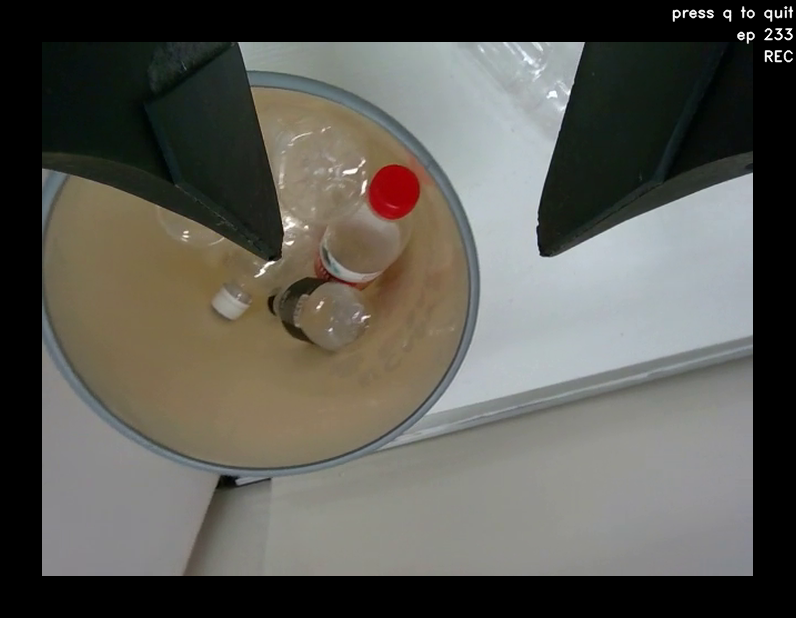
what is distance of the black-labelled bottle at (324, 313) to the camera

I'd say 37.1 cm.

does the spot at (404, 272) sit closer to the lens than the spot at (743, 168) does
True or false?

false

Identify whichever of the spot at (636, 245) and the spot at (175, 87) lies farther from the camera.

The spot at (636, 245) is the more distant one.

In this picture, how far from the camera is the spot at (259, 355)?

Estimated at 39.0 cm.

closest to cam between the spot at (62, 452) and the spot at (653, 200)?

It's the spot at (653, 200).

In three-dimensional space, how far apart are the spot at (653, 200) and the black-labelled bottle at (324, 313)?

About 30.1 cm, straight-line.

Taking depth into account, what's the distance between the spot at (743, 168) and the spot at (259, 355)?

36.8 cm

